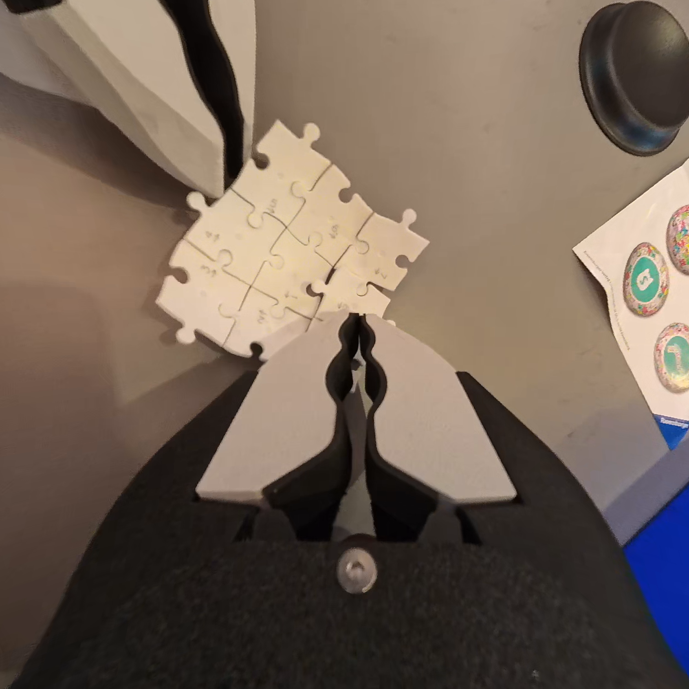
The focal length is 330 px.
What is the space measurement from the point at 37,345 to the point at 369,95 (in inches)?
6.58

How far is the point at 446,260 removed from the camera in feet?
0.53

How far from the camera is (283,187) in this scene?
0.13 meters

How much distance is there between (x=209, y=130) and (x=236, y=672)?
0.12 m

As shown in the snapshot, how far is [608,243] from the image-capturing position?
0.609 feet

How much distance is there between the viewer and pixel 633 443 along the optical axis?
7.55 inches

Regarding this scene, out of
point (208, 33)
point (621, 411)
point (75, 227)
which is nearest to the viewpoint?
point (208, 33)

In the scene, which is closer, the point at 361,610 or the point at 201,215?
the point at 361,610

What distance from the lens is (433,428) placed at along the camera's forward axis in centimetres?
7.7

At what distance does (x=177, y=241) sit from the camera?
0.426 ft

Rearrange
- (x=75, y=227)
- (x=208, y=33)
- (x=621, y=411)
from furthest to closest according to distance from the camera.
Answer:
1. (x=621, y=411)
2. (x=75, y=227)
3. (x=208, y=33)

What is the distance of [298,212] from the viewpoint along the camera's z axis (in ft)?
0.44

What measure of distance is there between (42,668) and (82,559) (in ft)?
0.04

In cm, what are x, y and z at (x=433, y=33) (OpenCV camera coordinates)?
(4.5, -15.4, 15.9)

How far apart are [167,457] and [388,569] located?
50 mm

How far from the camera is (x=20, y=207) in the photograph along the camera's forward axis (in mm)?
118

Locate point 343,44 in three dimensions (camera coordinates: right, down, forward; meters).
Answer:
(0.000, -0.135, 0.147)

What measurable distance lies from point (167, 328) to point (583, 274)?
0.709ft

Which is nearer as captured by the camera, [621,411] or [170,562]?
[170,562]

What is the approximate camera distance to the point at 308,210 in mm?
135

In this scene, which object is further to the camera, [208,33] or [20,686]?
[208,33]

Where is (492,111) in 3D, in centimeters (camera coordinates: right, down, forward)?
(7.9, -12.3, 16.8)

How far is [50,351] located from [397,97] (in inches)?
7.01
